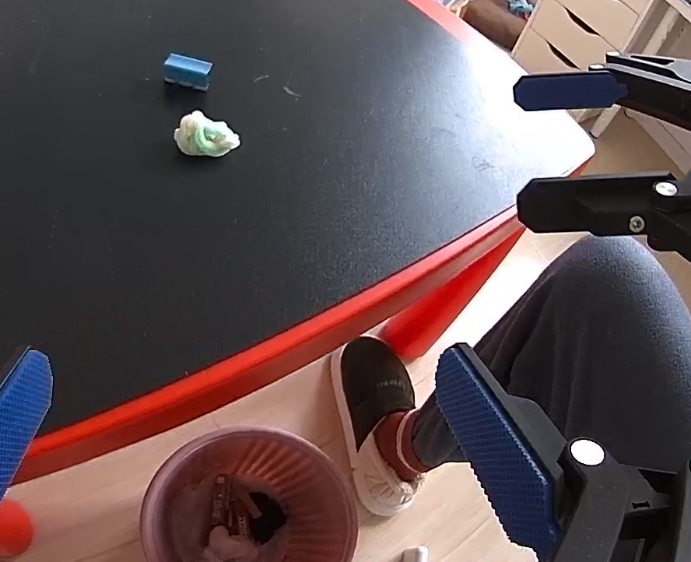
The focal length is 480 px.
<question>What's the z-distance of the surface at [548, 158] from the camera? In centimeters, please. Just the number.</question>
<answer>39.5</answer>
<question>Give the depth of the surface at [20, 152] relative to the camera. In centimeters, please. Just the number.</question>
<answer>23.0</answer>
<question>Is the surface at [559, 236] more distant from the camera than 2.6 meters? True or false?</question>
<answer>false</answer>
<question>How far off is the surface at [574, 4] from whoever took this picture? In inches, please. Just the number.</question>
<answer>49.4</answer>
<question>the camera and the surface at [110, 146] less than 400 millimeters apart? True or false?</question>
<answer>true</answer>
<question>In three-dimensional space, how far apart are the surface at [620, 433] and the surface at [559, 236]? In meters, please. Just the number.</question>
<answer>0.974</answer>
